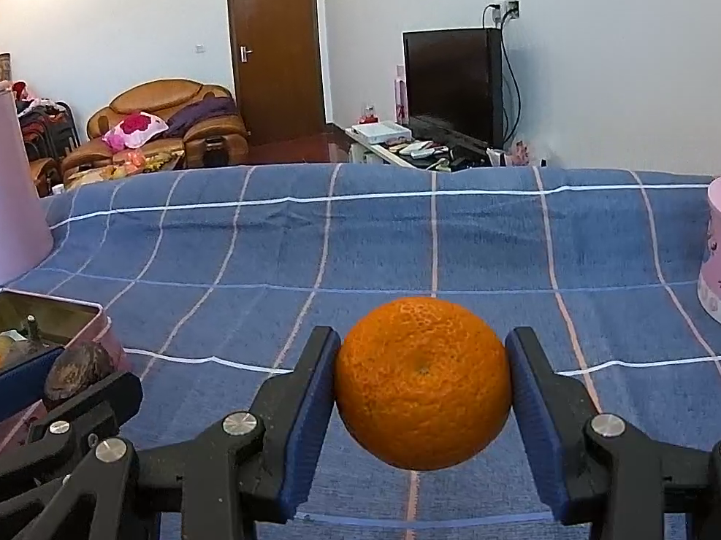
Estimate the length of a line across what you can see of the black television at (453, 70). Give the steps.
Physical span ≈ 42.6 cm
Endpoints: (452, 29), (455, 134)
Span in the image = √((455 − 452)² + (134 − 29)²) = 105 px
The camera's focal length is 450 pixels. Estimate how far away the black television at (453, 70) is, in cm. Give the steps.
Distance from the camera = focal length × physical span / span in the image = 450 × 42.6 / 105 = 182.6 cm
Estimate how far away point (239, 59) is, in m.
3.806
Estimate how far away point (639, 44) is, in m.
1.039
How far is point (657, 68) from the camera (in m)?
1.006
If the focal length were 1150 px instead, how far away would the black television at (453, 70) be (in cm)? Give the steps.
Distance from the camera = focal length × physical span / span in the image = 1150 × 42.6 / 105 = 466.6 cm
